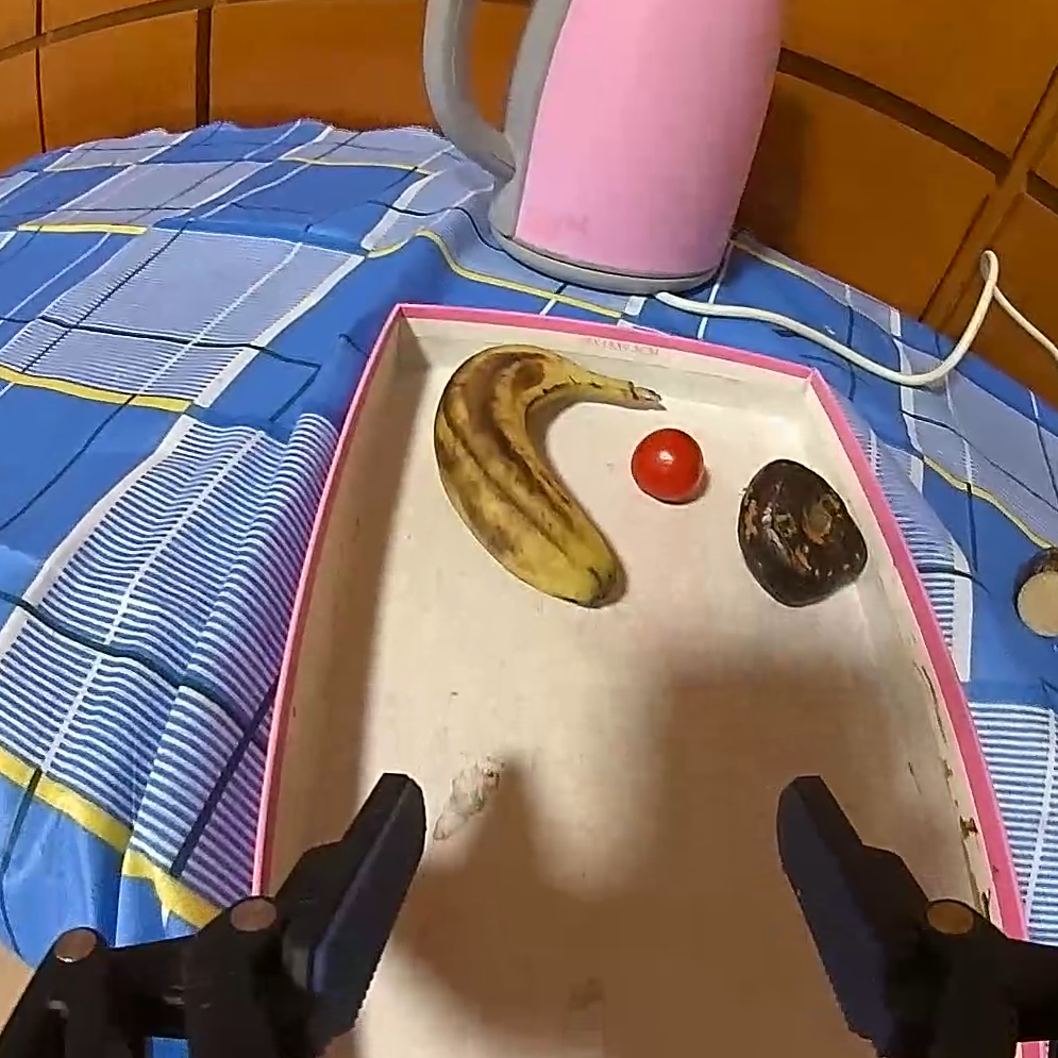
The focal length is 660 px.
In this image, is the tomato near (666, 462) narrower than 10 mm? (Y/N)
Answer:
N
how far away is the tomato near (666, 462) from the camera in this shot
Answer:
8.6 in
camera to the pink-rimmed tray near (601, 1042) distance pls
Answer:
5.0 in
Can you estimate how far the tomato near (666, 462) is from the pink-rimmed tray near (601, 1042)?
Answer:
7.0 in
